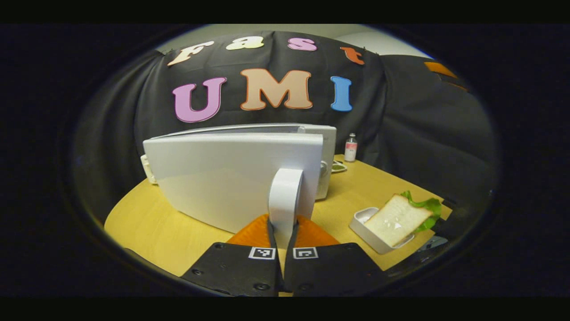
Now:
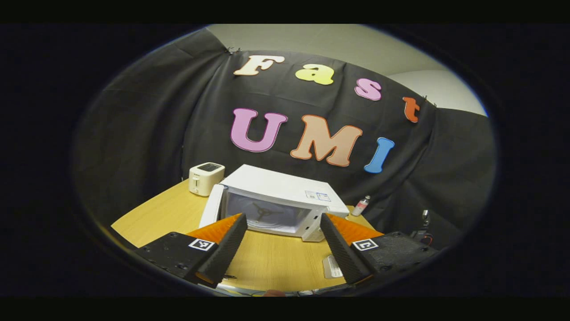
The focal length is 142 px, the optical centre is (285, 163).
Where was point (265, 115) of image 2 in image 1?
[203, 83]
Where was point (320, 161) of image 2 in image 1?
[278, 107]
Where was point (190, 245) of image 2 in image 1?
on the gripper
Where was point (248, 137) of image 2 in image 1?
[193, 108]
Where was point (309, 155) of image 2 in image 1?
[262, 104]
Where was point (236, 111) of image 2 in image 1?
[175, 91]
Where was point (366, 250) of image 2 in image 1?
on the gripper
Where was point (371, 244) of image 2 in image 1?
on the gripper
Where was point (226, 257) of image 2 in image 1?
on the gripper
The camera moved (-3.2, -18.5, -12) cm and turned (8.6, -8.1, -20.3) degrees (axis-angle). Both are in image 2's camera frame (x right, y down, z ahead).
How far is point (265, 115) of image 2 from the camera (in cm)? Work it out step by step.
Match in image 1: (203, 83)
Lens distortion: too large to triangulate
Depth by eye ~ 76.3 cm
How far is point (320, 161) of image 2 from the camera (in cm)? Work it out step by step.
Match in image 1: (278, 107)
Lens distortion: too large to triangulate
Depth by eye ~ 82.9 cm
